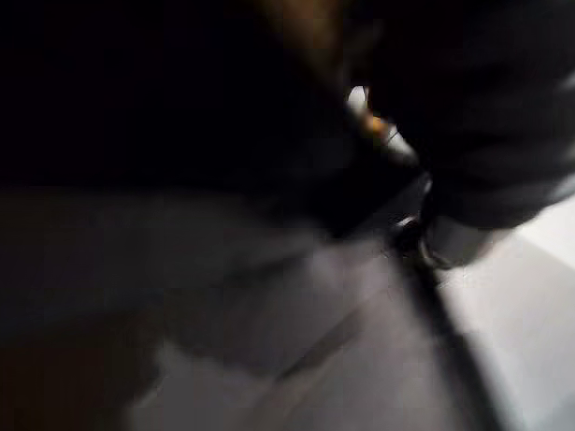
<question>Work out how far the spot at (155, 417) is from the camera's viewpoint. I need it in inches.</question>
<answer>3.5 in.</answer>
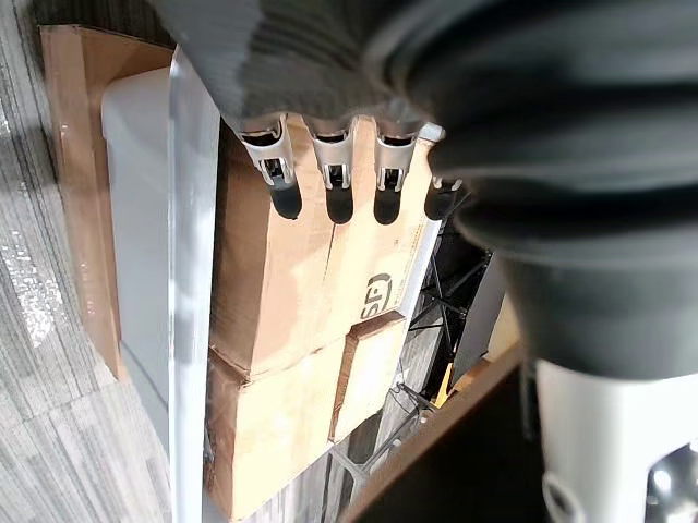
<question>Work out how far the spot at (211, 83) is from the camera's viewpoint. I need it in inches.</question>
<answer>3.2 in.</answer>
